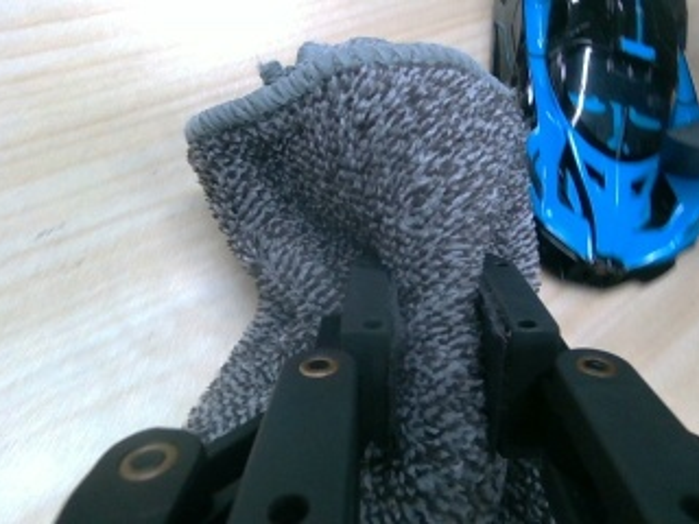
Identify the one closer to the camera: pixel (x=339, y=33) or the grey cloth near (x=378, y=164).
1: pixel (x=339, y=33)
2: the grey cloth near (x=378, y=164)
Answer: 2
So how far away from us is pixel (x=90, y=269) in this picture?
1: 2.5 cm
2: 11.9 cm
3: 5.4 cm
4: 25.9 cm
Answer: 2
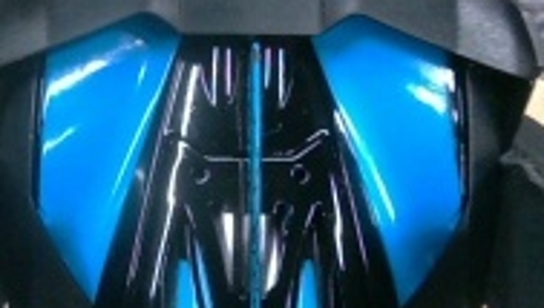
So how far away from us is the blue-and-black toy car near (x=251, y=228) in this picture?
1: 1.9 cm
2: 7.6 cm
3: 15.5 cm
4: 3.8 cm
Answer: 2
